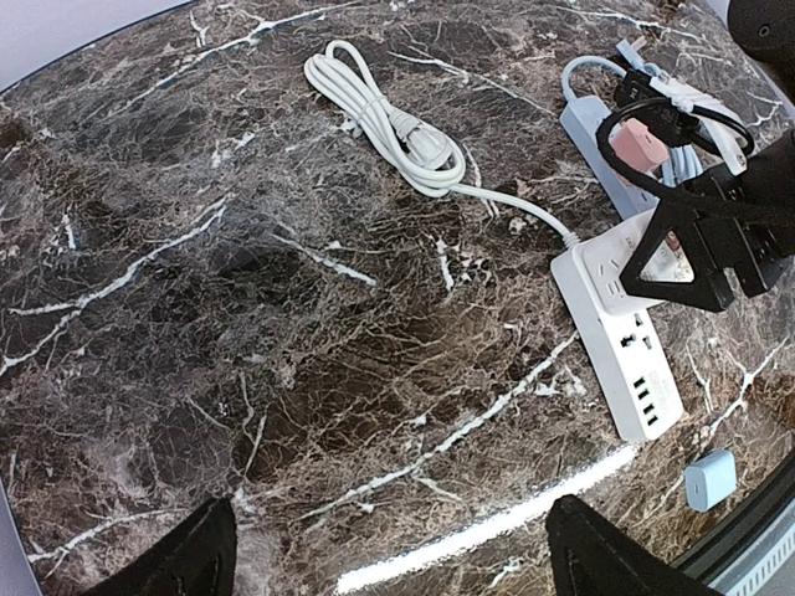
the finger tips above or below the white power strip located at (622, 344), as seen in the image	Below
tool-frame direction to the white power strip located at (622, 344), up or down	Down
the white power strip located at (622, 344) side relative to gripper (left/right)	Right
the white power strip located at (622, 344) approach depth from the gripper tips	7.1 in
